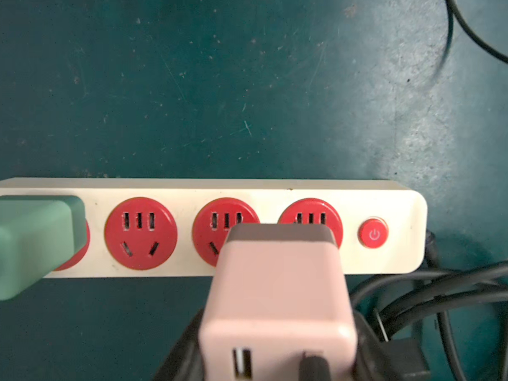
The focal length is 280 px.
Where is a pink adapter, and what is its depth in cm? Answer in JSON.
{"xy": [279, 313], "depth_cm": 7.1}
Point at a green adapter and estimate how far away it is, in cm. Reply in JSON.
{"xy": [28, 231], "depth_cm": 10.5}
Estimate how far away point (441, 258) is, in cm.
19.2
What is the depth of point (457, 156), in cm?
18.6
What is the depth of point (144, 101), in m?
0.167
